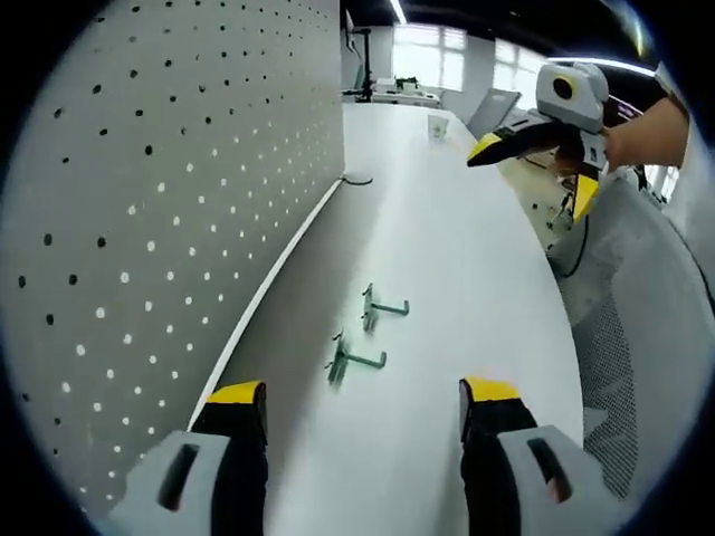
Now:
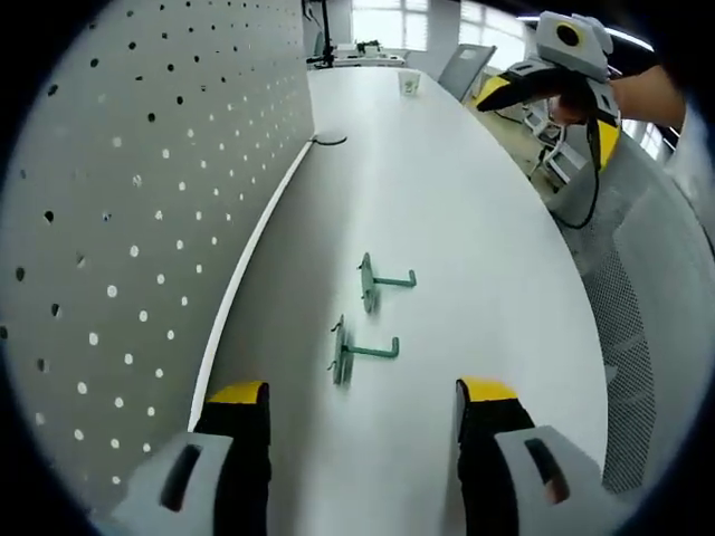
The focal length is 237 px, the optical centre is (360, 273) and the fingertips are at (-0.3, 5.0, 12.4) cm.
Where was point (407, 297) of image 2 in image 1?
[400, 322]
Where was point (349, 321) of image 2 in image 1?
[348, 334]
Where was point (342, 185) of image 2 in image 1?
[362, 224]
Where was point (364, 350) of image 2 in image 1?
[357, 358]
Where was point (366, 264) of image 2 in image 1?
[369, 292]
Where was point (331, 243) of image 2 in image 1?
[344, 273]
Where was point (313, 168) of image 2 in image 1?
[338, 207]
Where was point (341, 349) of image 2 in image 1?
[338, 354]
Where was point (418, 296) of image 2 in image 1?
[411, 322]
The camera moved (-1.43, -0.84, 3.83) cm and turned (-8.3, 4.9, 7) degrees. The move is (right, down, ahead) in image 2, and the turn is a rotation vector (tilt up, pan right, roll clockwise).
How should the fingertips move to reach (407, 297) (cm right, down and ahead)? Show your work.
Same point in image 1: (400, 322)
Lens distortion: small
Without the rotation = (400, 322) rotated by (8.3, -4.9, -7) degrees = (382, 283)
Shift in x = 382 - 407 = -25 px
Pixels from centre = 382 - 360 = 22 px
Depth = (focal length * move right - pixels from centre * move ahead) / shift = (237 * (-1.43) - 22 * 3.83) / (-25) = (-338.91 - 84.26) / (-25) = -423.17 / (-25) = 16.9 cm
Right of the camera = (x - centre x) * depth / focal length = (407 - 360) * 16.9 / 237 = 3.4 cm
Down from the camera = (y - centre y) * depth / focal length = (297 - 273) * 16.9 / 237 = 1.7 cm
Offset = (right, down, depth) - fingertips = (3.4, 1.7, 16.9) - (-0.3, 5.0, 12.4) = (3.7, -3.3, 4.5) cm
Would closing now pinch that exact spot? no
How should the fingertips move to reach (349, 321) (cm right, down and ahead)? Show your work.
Same point in image 1: (348, 334)
Lens distortion: too large to triangulate
Depth by eye: about 16.8 cm
Right of the camera = (x - centre x) * depth / focal length = (349 - 360) * 16.8 / 237 = -0.8 cm
Down from the camera = (y - centre y) * depth / focal length = (321 - 273) * 16.8 / 237 = 3.4 cm
Offset = (right, down, depth) - fingertips = (-0.8, 3.4, 16.8) - (-0.3, 5.0, 12.4) = (-0.5, -1.6, 4.4) cm
Would closing now pinch that exact spot? no
